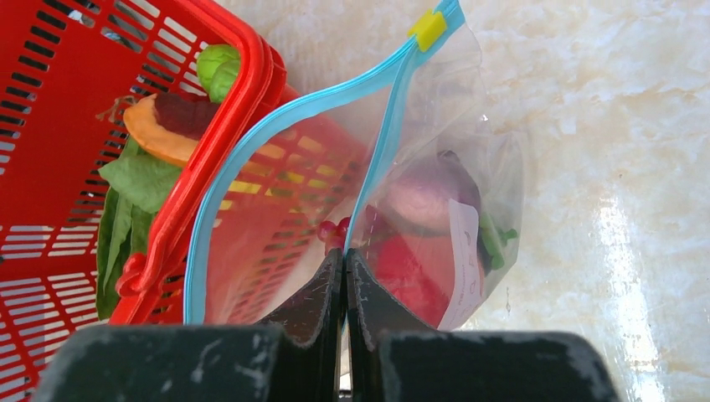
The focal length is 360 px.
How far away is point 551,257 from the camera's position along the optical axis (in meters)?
0.326

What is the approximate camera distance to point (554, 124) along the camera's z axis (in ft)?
1.084

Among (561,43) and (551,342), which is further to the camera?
(561,43)

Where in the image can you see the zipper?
(251,144)

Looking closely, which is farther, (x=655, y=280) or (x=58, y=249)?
(x=58, y=249)

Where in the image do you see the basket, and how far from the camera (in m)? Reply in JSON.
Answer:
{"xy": [251, 50], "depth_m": 0.172}

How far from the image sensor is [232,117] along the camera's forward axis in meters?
0.178

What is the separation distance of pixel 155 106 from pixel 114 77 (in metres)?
0.067

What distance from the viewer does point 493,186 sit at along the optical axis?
331 millimetres

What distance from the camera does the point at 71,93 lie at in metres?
0.383

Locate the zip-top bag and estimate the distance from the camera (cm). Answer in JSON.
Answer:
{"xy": [494, 159], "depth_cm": 34.0}

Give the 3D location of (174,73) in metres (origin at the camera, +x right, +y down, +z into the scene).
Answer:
(-0.224, -0.161, 0.444)

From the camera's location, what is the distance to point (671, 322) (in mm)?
287

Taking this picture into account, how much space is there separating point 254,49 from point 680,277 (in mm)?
354

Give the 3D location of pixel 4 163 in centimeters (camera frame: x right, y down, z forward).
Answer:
(-37.3, -4.2, 38.1)

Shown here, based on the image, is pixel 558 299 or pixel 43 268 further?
pixel 43 268

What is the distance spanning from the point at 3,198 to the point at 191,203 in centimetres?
36.9

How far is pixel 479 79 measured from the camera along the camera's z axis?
0.360 meters

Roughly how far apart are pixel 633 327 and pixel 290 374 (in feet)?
1.177

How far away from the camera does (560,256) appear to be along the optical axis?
1.059ft
